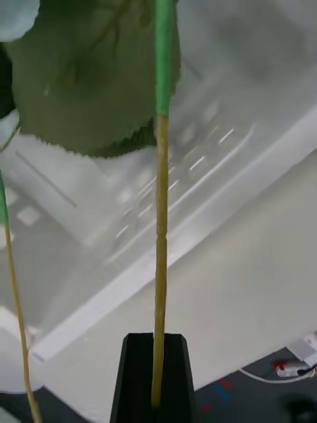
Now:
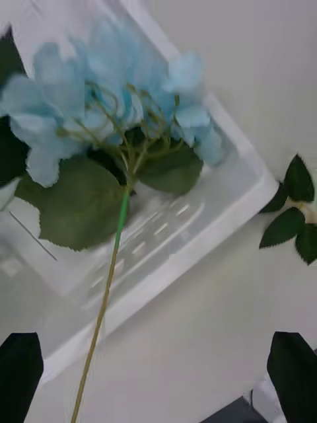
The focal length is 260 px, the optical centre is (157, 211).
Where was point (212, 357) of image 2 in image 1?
[251, 314]
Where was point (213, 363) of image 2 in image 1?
[253, 320]
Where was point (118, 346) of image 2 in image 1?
[150, 303]
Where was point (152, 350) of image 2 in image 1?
[186, 307]
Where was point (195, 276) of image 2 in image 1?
[233, 228]
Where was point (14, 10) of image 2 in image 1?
out of view
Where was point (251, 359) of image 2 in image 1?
[295, 317]
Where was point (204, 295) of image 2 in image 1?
[243, 249]
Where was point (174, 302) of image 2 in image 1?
[209, 257]
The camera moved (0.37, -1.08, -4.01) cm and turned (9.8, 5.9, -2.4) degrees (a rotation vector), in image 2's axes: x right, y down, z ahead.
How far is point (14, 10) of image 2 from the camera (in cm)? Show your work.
In image 1: out of view, so can't triangulate
Depth by eye ≈ 24.2 cm
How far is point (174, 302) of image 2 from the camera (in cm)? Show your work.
In image 1: (209, 257)
Lens distortion: small
With the camera's turn undone = (209, 257) rotated by (-9.8, -5.9, 2.4) degrees = (180, 305)
Disparity in x = 180 − 174 = 6 px, too small to triangulate
Depth by eye ≈ 30.4 cm
